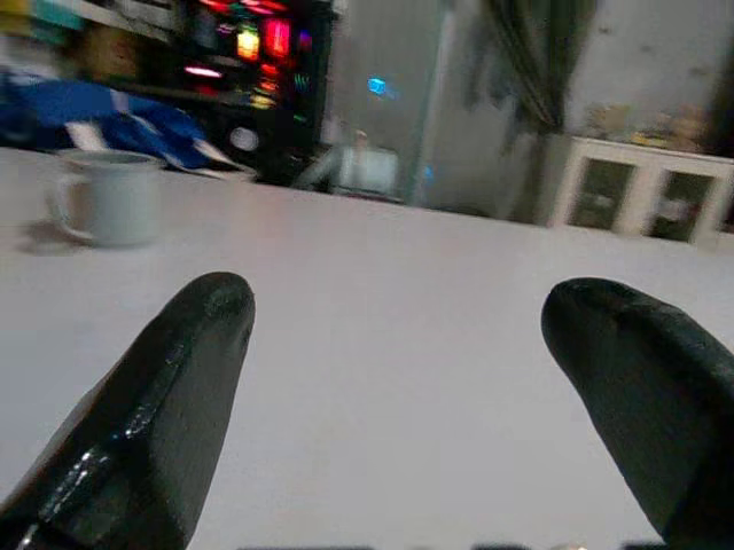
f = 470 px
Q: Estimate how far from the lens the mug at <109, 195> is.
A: Around 40.3cm.
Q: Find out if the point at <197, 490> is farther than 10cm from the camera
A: no
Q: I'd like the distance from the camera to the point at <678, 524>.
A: Depth: 6.8cm.
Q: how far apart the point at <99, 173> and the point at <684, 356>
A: Looks like 43.6cm.
